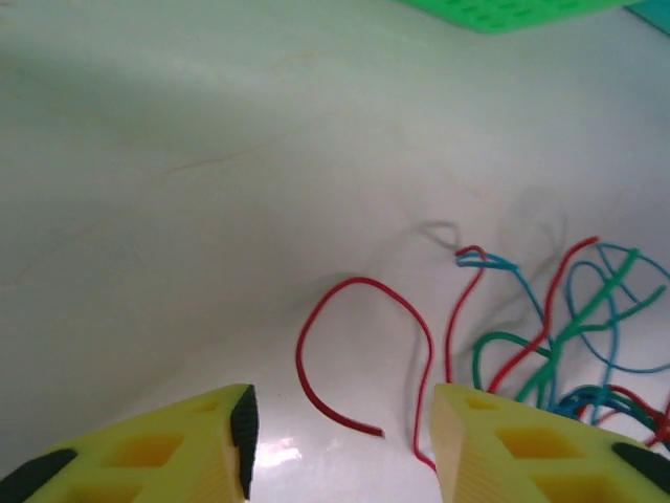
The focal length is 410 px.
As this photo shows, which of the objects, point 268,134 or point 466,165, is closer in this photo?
point 268,134

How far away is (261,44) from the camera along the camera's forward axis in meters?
0.11

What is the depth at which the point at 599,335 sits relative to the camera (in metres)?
0.22

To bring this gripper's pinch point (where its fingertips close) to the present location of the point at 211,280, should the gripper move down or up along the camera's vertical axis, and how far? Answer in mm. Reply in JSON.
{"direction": "up", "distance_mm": 27}

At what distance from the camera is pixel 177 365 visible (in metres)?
0.10

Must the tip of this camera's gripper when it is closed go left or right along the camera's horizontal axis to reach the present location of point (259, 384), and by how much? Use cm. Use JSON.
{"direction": "left", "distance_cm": 2.3}

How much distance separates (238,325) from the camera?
112 millimetres

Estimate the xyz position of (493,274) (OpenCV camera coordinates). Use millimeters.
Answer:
(65, 9, 168)

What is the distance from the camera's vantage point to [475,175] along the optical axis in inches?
6.35

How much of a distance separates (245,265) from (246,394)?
0.04 m

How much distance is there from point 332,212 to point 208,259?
40 millimetres

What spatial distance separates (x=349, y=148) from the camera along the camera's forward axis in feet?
0.42

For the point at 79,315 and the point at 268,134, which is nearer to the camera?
the point at 79,315

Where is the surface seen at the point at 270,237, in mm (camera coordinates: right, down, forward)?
(-18, -4, 116)

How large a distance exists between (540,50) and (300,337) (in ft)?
0.54

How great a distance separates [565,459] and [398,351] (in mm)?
83

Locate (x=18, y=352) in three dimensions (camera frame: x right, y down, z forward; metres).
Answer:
(-0.067, 0.022, 0.086)

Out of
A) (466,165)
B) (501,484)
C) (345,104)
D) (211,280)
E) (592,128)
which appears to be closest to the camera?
(501,484)

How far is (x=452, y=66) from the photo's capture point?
15.3 cm

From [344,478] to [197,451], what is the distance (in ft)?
0.27

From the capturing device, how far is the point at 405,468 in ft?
0.48

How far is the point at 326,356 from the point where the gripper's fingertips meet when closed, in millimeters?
34

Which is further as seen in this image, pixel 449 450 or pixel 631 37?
pixel 631 37

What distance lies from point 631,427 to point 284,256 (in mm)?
244

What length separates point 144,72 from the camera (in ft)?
0.32

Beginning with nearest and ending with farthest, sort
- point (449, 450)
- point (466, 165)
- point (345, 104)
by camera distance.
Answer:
point (449, 450) < point (345, 104) < point (466, 165)

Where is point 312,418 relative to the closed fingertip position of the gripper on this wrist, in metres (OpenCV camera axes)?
(-0.009, 0.016, 0.031)
